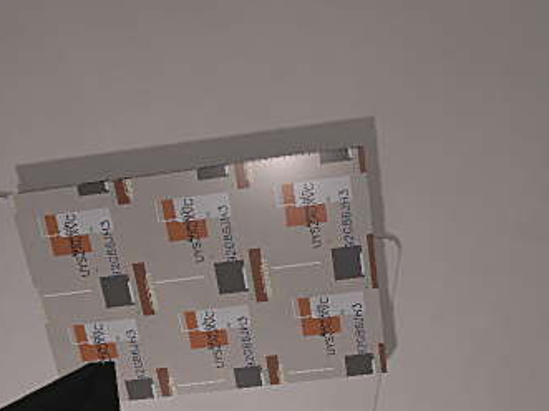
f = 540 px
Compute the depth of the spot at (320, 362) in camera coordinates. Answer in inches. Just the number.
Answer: 14.3
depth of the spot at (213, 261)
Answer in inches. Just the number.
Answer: 13.8
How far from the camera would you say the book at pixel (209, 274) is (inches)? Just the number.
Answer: 13.9
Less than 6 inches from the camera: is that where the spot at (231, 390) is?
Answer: No
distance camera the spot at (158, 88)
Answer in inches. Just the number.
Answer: 13.5
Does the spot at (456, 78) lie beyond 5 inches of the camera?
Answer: Yes
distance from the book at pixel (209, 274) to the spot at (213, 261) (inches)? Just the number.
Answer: 0.4
